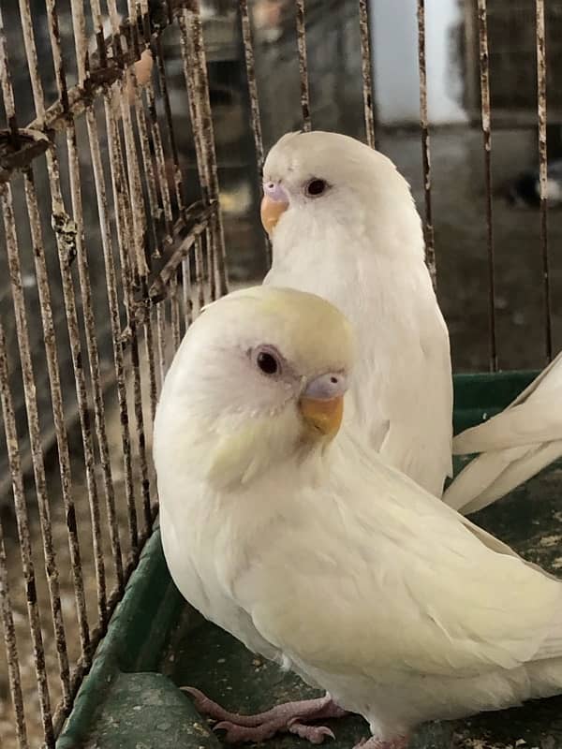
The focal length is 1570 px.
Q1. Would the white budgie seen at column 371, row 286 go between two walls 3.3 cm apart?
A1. no

